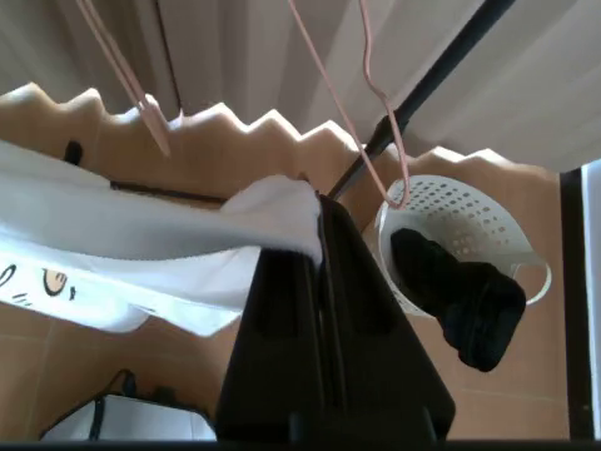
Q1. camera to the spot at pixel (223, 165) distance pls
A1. 134.6 cm

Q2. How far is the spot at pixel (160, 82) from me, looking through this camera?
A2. 111.0 cm

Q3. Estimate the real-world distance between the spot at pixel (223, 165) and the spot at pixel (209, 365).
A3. 63.6 cm

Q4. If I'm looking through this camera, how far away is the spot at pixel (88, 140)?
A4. 127.6 cm

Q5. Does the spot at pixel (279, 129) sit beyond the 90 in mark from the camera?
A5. no

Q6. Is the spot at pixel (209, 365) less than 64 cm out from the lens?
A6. no

